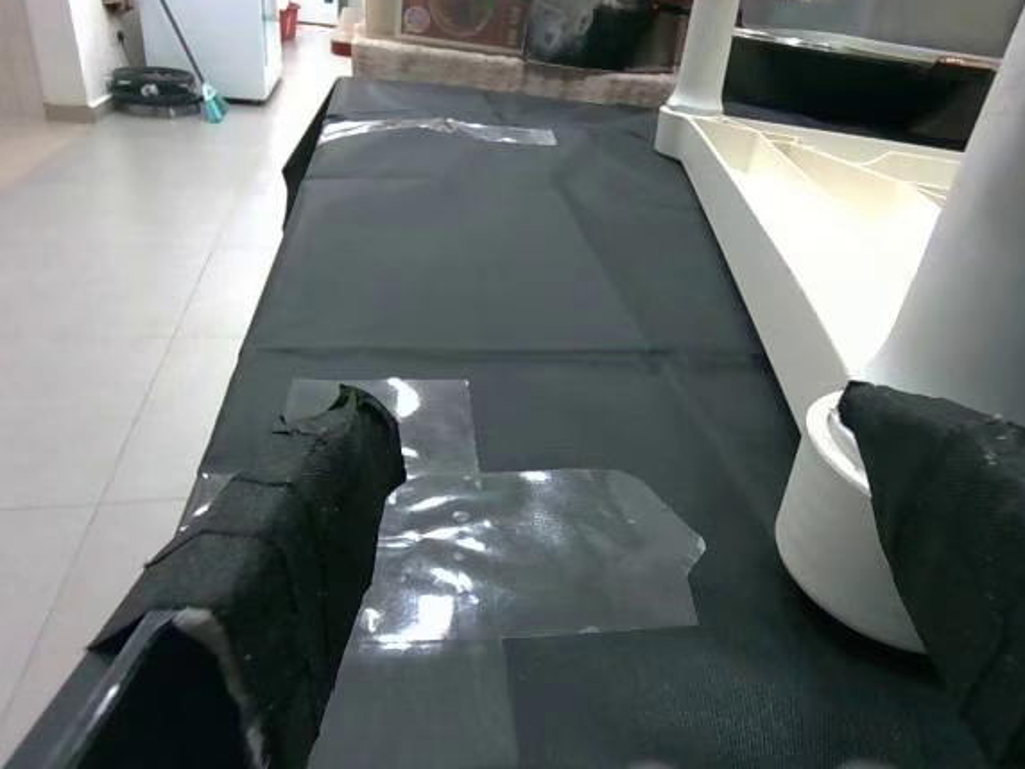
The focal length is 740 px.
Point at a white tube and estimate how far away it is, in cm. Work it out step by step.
Position in the image: (714, 24)
Endpoints: (692, 6), (736, 14)
Apparent span = √((736 − 692)² + (14 − 6)²) = 45 px
Real span ≈ 3.4 cm
Depth = focal length × real span / apparent span = 740 × 3.4 / 45 = 55.9 cm
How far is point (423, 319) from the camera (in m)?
0.284
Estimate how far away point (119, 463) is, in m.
1.169
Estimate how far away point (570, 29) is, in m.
1.068
